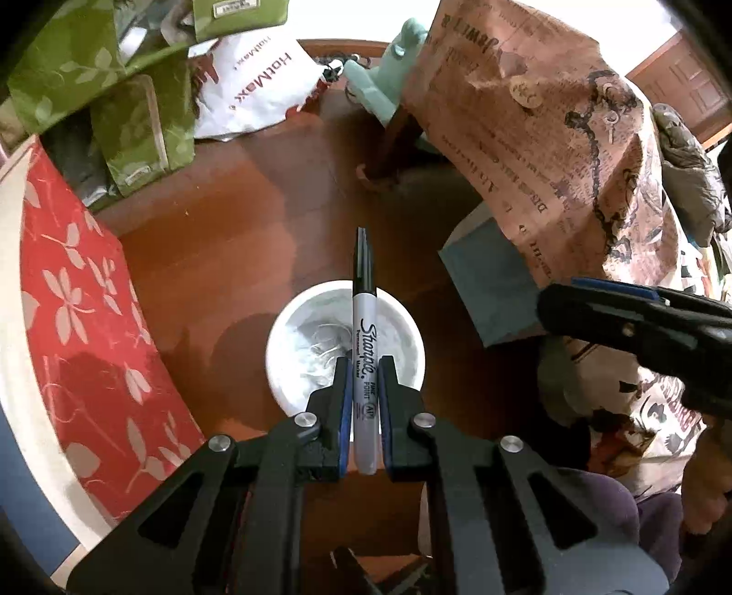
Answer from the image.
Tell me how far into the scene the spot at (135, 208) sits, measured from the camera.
The z-distance from the camera to the spot at (135, 208) is 40.8cm.
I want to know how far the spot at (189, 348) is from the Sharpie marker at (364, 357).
The spot at (189, 348) and the Sharpie marker at (364, 357) are 41.2cm apart.
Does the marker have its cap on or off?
Cap on
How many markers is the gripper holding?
The gripper is holding one marker.
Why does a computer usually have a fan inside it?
The fan moves air through the computer to keep its parts from overheating.
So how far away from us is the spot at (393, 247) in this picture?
Seen from the camera, the spot at (393, 247) lies at a depth of 57.7cm.
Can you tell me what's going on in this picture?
A gripper holds a marker above a round white container on a reddish-brown wooden floor, with patterned fabric boxes and other household things around it.
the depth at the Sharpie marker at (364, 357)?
The Sharpie marker at (364, 357) has a depth from the camera of 12.1cm.
